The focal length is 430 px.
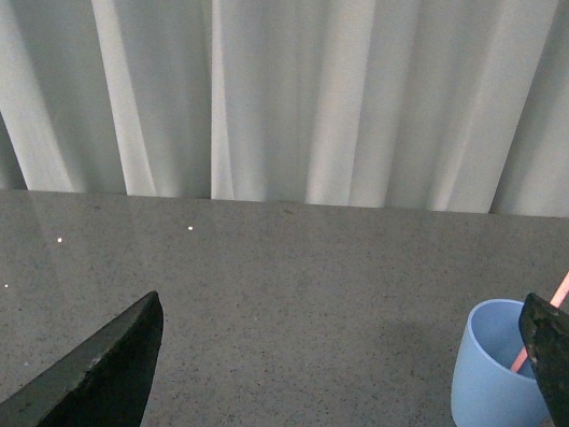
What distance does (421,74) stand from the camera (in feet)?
1.85

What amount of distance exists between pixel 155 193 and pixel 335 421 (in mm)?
448

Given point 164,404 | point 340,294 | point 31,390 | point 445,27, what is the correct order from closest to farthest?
1. point 31,390
2. point 164,404
3. point 340,294
4. point 445,27

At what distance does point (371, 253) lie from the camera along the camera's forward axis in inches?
22.14

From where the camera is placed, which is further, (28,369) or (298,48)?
(298,48)

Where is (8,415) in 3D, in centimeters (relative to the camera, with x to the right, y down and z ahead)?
(-4.1, 3.0, 6.3)

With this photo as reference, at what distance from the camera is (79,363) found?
0.07m

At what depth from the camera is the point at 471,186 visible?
2.065 feet

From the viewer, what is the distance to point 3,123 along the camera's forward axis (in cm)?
66.1

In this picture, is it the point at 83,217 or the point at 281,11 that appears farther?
the point at 83,217

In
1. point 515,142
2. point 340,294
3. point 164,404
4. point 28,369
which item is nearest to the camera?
point 164,404

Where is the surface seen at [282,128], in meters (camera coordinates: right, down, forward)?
(-0.003, -0.123, 0.625)

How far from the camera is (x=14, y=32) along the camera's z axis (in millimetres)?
548

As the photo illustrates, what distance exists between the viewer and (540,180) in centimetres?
62.4

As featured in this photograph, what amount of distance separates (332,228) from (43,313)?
370 millimetres

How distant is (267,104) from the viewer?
594mm

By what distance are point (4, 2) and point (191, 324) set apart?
0.45 metres

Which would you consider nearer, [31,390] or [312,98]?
[31,390]

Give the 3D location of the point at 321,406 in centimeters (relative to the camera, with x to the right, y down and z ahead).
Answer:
(3.2, 16.7, 36.8)

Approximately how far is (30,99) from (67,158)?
0.321 feet

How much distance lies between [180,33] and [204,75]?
0.204 ft

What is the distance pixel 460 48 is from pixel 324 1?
7.32 inches

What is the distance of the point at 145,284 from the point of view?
0.50 meters
